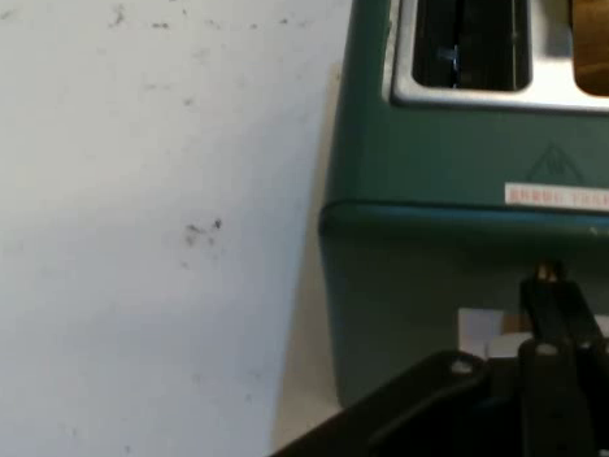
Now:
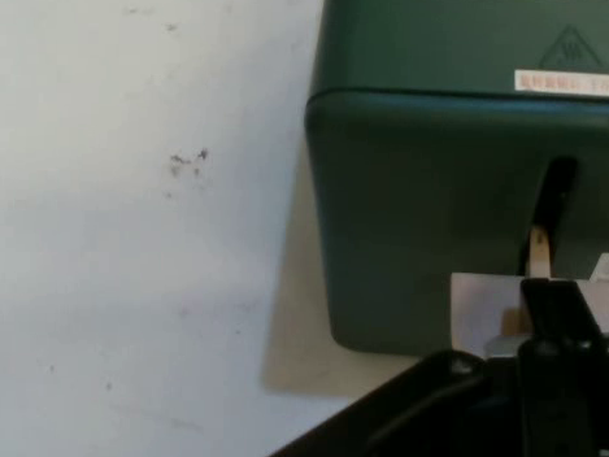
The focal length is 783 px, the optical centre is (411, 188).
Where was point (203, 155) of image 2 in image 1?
[217, 224]
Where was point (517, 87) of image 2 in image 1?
[507, 200]
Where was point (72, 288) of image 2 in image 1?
[92, 355]
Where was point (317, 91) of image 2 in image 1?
[329, 200]
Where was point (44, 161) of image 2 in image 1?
[67, 231]
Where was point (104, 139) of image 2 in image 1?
[123, 210]
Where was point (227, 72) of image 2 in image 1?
[240, 144]
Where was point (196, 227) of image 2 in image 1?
[210, 296]
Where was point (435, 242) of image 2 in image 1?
[435, 327]
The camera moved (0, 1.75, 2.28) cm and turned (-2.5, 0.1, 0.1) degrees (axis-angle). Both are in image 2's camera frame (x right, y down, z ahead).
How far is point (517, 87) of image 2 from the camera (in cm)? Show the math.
Match in image 1: (507, 200)
Lens distortion: small
Corrected for the turn = (507, 200) rotated by (2.5, -0.1, -0.1) degrees = (506, 166)
Parallax in y = 166 − 87 = 79 px
Pixels from centre = 166 − 188 = -22 px
Depth = (focal length × move down − pixels from centre × move ahead) ÷ parallax = (783 × 1.75 − (-22) × 2.28) ÷ 79 = (1370.25 − (-50.16)) ÷ 79 = 1420.41 ÷ 79 = 18.0 cm
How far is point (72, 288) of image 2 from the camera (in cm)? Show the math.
Match in image 1: (92, 355)
Lens distortion: small
Corrected for the turn = (92, 355) rotated by (2.5, -0.1, -0.1) degrees = (93, 320)
Parallax in y = 320 − 288 = 32 px
Pixels from centre = 320 − 188 = 132 px
Depth = (focal length × move down − pixels from centre × move ahead) ÷ parallax = (783 × 1.75 − 132 × 2.28) ÷ 32 = (1370.25 − 300.96) ÷ 32 = 1069.29 ÷ 32 = 33.4 cm
